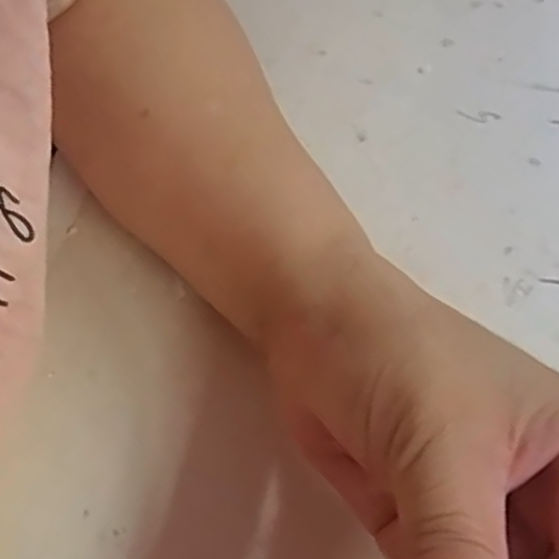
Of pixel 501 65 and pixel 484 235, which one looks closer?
pixel 484 235

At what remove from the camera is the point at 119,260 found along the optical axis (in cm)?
27.9

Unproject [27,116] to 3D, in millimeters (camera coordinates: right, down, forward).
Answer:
(-77, -50, 212)

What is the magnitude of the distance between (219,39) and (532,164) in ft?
0.509

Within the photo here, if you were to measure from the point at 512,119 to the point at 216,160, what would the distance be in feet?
0.576

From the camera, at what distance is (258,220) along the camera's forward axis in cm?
21.7

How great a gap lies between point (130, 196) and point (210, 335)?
5.8 cm

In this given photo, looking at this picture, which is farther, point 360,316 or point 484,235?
point 484,235

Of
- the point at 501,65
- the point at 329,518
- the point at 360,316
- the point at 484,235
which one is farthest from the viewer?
the point at 501,65

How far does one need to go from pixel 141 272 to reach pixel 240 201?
73 millimetres

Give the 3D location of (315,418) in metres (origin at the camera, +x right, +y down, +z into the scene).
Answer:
(0.010, 0.038, 0.203)

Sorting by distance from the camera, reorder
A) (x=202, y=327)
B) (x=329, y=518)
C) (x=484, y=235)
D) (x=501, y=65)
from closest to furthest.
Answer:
(x=329, y=518), (x=202, y=327), (x=484, y=235), (x=501, y=65)

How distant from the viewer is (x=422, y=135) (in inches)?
12.96

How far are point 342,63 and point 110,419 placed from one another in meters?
0.212

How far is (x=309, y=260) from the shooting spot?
0.680 feet

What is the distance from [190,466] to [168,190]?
91 mm

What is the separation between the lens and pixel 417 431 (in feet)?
0.543

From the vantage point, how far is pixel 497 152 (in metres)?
0.329

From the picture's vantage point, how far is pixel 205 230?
0.230 m

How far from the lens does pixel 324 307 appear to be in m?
0.198

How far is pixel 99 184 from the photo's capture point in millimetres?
264

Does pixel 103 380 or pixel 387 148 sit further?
pixel 387 148

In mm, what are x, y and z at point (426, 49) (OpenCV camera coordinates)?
(76, -121, 372)
